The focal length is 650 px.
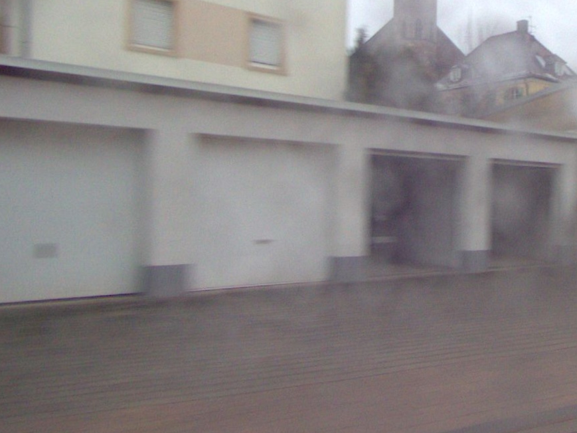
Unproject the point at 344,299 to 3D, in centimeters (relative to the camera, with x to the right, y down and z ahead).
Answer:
(74, 103, 846)

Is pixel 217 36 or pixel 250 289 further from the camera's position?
pixel 217 36

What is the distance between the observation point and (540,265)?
12024mm

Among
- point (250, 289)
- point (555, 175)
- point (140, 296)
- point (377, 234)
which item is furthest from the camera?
point (555, 175)

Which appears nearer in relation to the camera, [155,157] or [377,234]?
[155,157]

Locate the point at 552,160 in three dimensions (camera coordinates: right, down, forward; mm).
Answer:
(5635, -1141, 13273)

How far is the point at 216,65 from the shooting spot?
18.8m

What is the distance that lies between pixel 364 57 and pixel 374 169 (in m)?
6.75

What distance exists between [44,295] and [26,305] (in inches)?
9.9

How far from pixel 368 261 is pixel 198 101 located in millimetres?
4713

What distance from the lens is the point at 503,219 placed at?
15.7 m

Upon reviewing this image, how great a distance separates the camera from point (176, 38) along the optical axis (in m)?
18.1

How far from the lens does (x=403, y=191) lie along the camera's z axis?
13.9 m

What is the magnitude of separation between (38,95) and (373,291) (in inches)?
187

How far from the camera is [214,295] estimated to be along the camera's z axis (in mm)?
9344

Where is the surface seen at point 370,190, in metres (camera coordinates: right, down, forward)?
(1.60, -0.48, 12.70)

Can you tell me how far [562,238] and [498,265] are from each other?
2092mm

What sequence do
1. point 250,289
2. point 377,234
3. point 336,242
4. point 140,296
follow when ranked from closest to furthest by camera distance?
point 140,296
point 250,289
point 336,242
point 377,234

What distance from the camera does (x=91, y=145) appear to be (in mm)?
8873

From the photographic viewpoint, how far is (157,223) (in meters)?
9.01

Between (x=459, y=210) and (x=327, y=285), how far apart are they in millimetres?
3419

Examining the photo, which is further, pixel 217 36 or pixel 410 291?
pixel 217 36

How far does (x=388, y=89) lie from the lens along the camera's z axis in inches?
753
